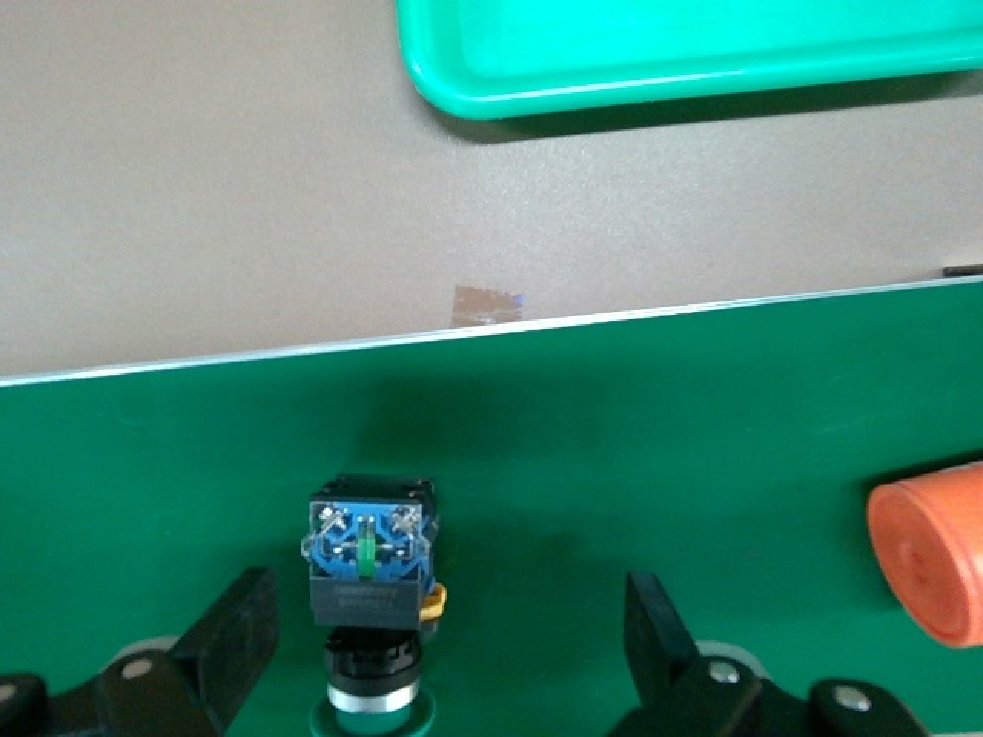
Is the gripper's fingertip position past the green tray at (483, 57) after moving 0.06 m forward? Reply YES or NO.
NO.
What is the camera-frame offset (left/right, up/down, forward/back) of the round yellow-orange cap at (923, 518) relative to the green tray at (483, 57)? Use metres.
0.122 m to the right; 0.167 m down; 0.078 m back.
